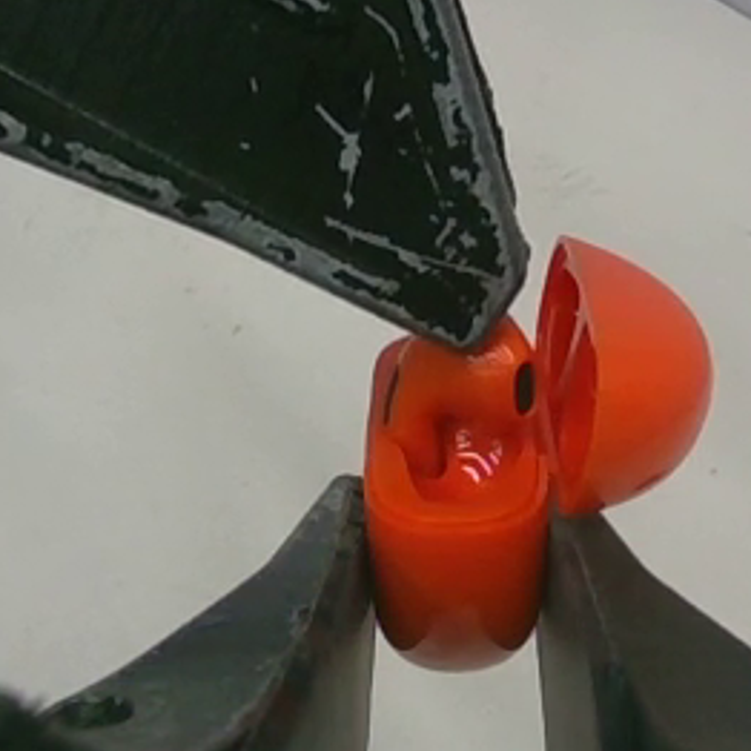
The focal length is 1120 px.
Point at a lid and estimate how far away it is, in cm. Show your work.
Location: (623, 351)
Edge pixels: (613, 254), (637, 494)
Size in the image = sqrt((637 - 613)**2 + (494 - 254)**2) = 241 px
Real size ~ 2.7 cm
Depth = focal length * real size / size in the image = 1120 * 2.7 / 241 = 12.5 cm
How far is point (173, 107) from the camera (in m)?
0.10
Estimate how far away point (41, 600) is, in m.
0.38
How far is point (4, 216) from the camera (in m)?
0.54
